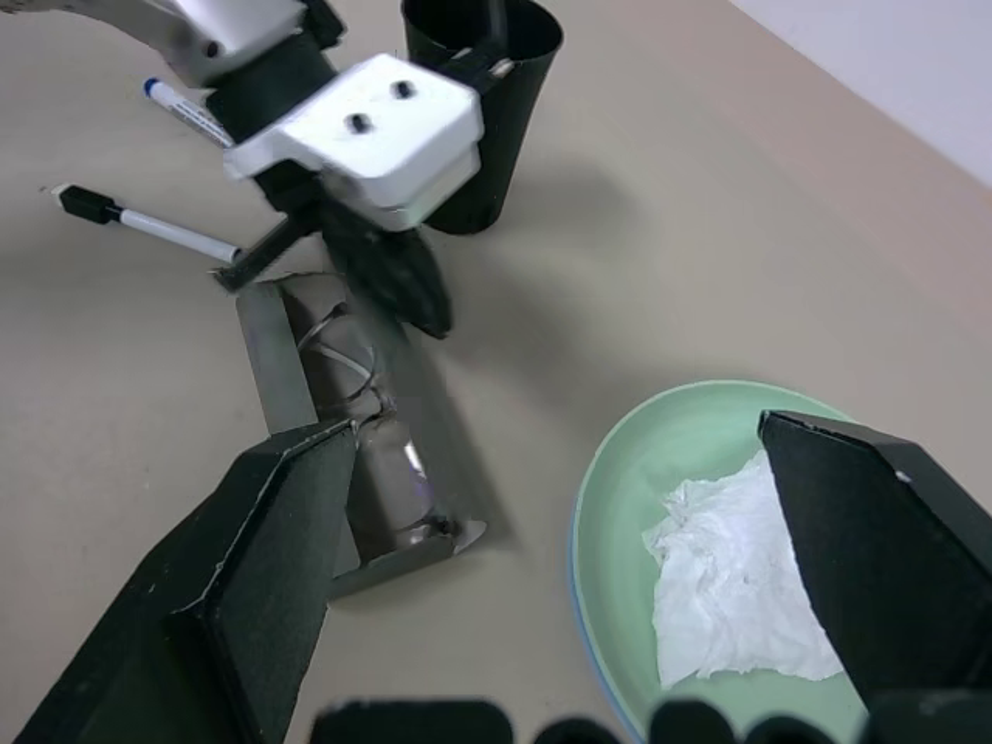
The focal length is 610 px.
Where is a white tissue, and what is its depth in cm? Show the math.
Pixel: (732, 603)
Edge pixels: (683, 482), (749, 669)
Apparent size = √((749 - 683)² + (669 - 482)²) = 198 px
Real size ≈ 8.0 cm
Distance from the camera = focal length · real size / apparent size = 610 · 8.0 / 198 = 24.6 cm
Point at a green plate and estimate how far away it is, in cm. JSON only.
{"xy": [693, 430], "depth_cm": 30.4}
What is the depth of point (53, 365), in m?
0.280
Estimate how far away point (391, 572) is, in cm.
24.5
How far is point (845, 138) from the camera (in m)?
0.539
